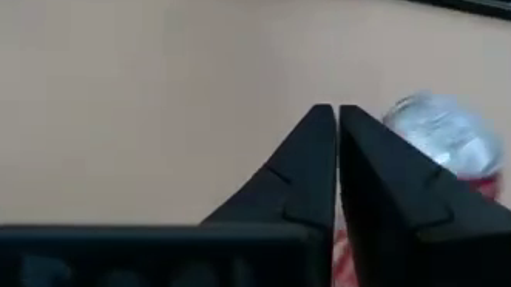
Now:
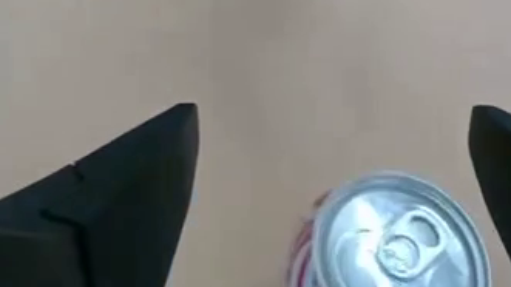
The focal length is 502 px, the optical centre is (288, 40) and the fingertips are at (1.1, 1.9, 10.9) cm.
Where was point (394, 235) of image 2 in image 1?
[436, 126]
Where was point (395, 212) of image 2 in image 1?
[436, 116]
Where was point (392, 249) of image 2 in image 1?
[439, 131]
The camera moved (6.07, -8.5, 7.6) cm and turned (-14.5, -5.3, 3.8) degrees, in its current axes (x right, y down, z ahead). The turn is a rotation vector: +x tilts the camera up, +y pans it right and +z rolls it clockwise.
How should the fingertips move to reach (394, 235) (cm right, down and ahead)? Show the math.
In image 1: (436, 126)
Lens distortion: small
Without the rotation = (436, 126) rotated by (14.5, 5.3, -3.8) degrees = (488, -13)
Disparity in y = -13 - 235 = -248 px
Pixels from centre = -13 - 40 = -53 px
Depth = (focal length * move down - pixels from centre * move ahead) / disparity = (502 * (-8.5) - (-53) * 7.6) / (-248) = (-4267 - (-402.8)) / (-248) = -3864.2 / (-248) = 15.6 cm
Right of the camera = (x - centre x) * depth / focal length = (394 - 288) * 15.6 / 502 = 3.3 cm
Down from the camera = (y - centre y) * depth / focal length = (235 - 40) * 15.6 / 502 = 6.1 cm
Offset = (right, down, depth) - fingertips = (3.3, 6.1, 15.6) - (1.1, 1.9, 10.9) = (2.2, 4.2, 4.7) cm
Between the fingers? no
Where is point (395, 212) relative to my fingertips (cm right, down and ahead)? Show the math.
In image 1: (436, 116)
Lens distortion: small
Without the rotation = (436, 116) rotated by (14.5, 5.3, -3.8) degrees = (488, -23)
Disparity in y = -23 - 212 = -235 px
Pixels from centre = -23 - 40 = -63 px
Depth = (focal length * move down - pixels from centre * move ahead) / disparity = (502 * (-8.5) - (-63) * 7.6) / (-235) = (-4267 - (-478.8)) / (-235) = -3788.2 / (-235) = 16.1 cm
Right of the camera = (x - centre x) * depth / focal length = (395 - 288) * 16.1 / 502 = 3.4 cm
Down from the camera = (y - centre y) * depth / focal length = (212 - 40) * 16.1 / 502 = 5.5 cm
Offset = (right, down, depth) - fingertips = (3.4, 5.5, 16.1) - (1.1, 1.9, 10.9) = (2.3, 3.6, 5.2) cm
Between the fingers? no
